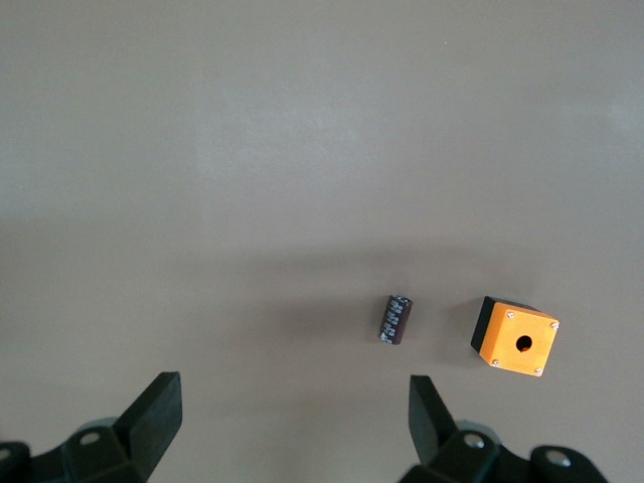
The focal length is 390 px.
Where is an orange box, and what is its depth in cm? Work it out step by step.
Pixel: (513, 337)
Edges: (504, 369), (524, 305)
Apparent span = sqrt((524 - 504)**2 + (369 - 305)**2) = 67 px
Real span ~ 8.4 cm
Depth = focal length * real span / apparent span = 390 * 8.4 / 67 = 48.9 cm
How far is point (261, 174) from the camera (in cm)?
50.9
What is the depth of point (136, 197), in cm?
51.0
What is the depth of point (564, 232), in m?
0.53
